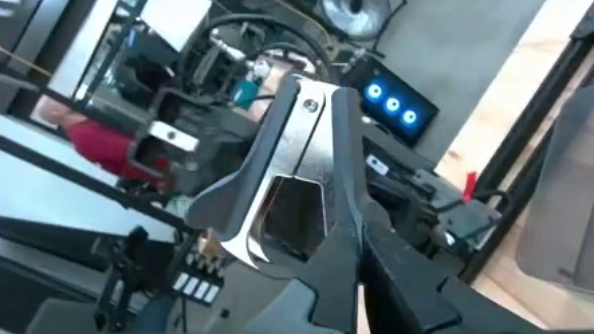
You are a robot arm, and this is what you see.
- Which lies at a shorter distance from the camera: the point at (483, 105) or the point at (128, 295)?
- the point at (483, 105)
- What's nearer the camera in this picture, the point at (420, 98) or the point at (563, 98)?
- The nearer one is the point at (563, 98).
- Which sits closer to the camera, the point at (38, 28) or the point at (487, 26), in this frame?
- The point at (487, 26) is nearer.
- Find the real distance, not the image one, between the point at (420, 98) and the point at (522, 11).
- Straight line: 0.63 m.
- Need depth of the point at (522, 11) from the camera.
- Its depth is about 2.04 m.
